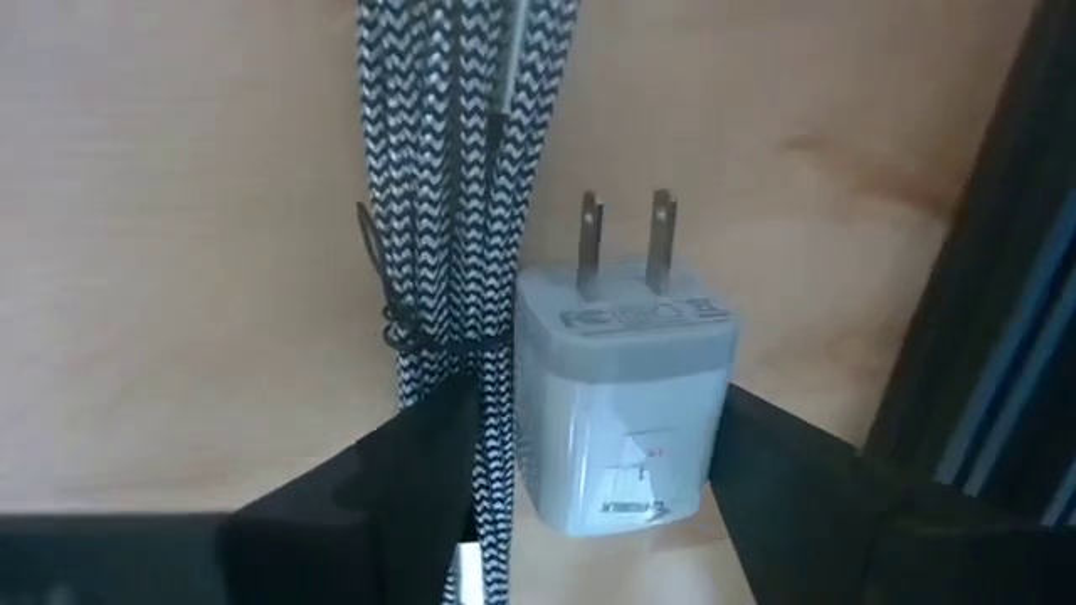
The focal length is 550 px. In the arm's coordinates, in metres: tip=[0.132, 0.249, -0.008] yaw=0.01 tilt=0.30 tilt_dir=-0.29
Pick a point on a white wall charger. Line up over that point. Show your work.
White wall charger: at (626, 404)
Where the gripper would land: (586, 393)
Gap right in the picture ≈ -0.004 m
Gap up in the picture ≈ 0.016 m, ignoring height (the point only appears below the landing spot because of the viewpoint)
Picture right, in the arm's axes = (cos(yaw), sin(yaw)) = (cos(0.01), sin(0.01)) = (1.000, 0.010)
Picture up, in the arm's axes = (-sin(yaw), cos(yaw)) = (-0.010, 1.000)
Move = gap right × picture right + gap up × picture up = -0.004 × (1.000, 0.010) + 0.016 × (-0.010, 1.000) = (-0.004, 0.016) m
Target = tip + move = (0.132, 0.249) + (-0.004, 0.016) = (0.128, 0.265) m
Length of the move = √((-0.004)² + 0.016²) = 0.016 m
Already lined up (within 0.02 m)? 0.016 < 0.02, so yes
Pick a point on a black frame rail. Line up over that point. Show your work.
Black frame rail: at (992, 303)
Where the gripper would land: (586, 393)
Gap right in the picture ≈ 0.095 m
Gap up in the picture ≈ 0.012 m
Picture right, in the arm's axes = (cos(yaw), sin(yaw)) = (cos(0.01), sin(0.01)) = (1.000, 0.010)
Picture up, in the arm's axes = (-sin(yaw), cos(yaw)) = (-0.010, 1.000)
Move = gap right × picture right + gap up × picture up = 0.095 × (1.000, 0.010) + 0.012 × (-0.010, 1.000) = (0.095, 0.013) m
Target = tip + move = (0.132, 0.249) + (0.095, 0.013) = (0.227, 0.262) m
Length of the move = √(0.095² + 0.013²) = 0.096 m
Already lined up (within 0.02 m)? 0.096 ≥ 0.02, so no
